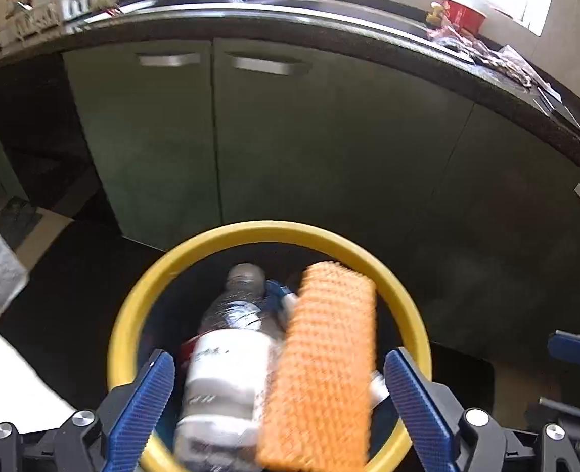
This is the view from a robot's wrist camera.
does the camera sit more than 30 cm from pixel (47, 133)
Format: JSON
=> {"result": true}
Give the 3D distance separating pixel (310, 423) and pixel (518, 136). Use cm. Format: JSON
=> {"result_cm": 43.8}
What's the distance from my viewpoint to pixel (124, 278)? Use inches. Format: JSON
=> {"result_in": 34.3}
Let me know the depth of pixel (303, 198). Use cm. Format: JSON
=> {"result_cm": 56.7}
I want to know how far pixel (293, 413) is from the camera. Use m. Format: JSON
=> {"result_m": 0.142}
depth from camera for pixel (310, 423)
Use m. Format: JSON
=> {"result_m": 0.139}
